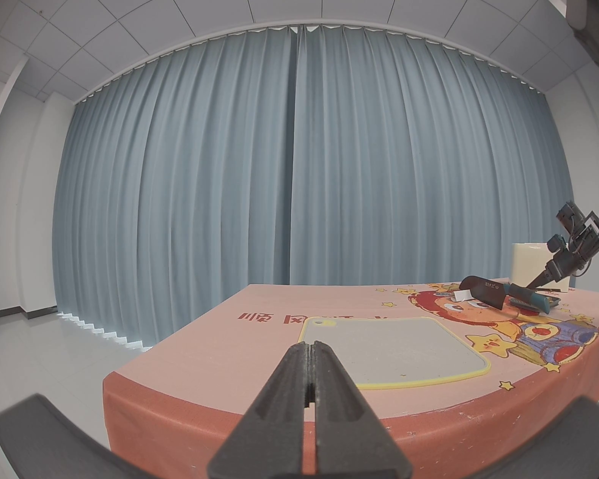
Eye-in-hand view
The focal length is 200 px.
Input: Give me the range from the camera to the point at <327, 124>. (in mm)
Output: Somewhere near 1189 millimetres.
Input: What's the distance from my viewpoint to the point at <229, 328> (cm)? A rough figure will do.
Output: Estimated at 33 centimetres.
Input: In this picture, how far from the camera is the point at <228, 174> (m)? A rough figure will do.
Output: Looks like 1.25 metres.
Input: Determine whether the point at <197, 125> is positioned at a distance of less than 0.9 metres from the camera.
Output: no
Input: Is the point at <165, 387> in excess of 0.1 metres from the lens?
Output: yes
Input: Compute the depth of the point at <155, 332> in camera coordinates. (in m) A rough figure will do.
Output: 1.27 metres.
